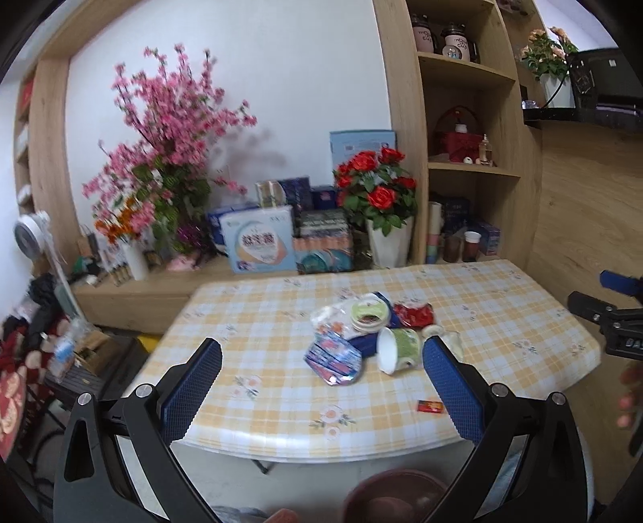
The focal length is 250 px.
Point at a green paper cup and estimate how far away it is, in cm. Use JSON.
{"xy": [399, 348], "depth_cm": 38.4}
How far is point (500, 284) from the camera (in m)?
0.654
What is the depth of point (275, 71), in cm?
83.9
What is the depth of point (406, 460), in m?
0.615
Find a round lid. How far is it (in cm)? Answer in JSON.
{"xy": [368, 317], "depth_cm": 50.0}
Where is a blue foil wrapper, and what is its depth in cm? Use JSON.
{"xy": [334, 358], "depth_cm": 45.7}
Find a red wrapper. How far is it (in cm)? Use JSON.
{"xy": [414, 314], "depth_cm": 54.5}
